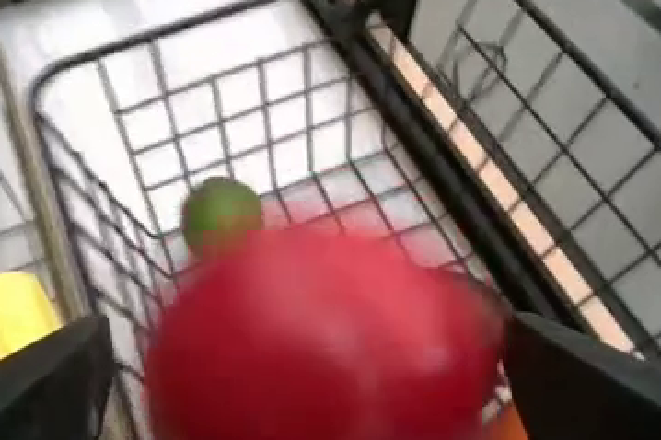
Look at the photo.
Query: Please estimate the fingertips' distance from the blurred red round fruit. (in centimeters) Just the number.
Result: 2.6
